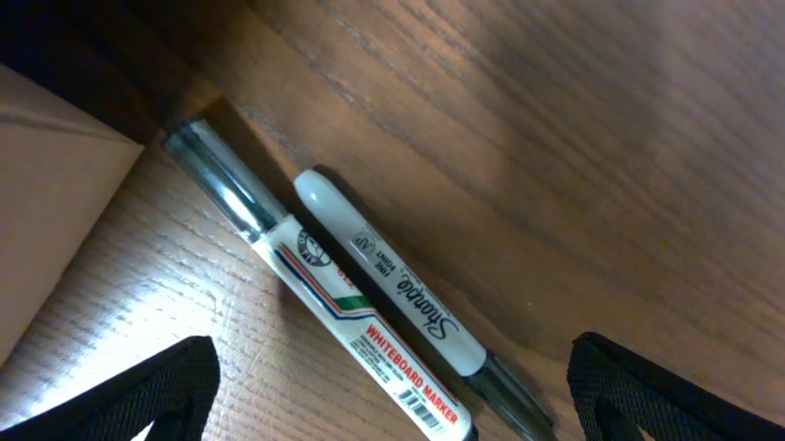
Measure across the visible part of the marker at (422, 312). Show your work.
Physical size: about 1.1 cm
Opposite edges: (412, 322), (436, 299)
Apparent size = sqrt((436 - 412)^2 + (322 - 299)^2) = 33 px
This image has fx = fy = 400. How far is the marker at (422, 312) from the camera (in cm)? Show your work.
Depth = focal length * physical size / apparent size = 400 * 1.1 / 33 = 13.3 cm
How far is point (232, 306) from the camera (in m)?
0.128
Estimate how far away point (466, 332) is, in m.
0.134
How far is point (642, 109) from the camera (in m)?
0.149
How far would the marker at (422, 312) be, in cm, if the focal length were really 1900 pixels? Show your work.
Depth = focal length * physical size / apparent size = 1900 * 1.1 / 33 = 63.3 cm
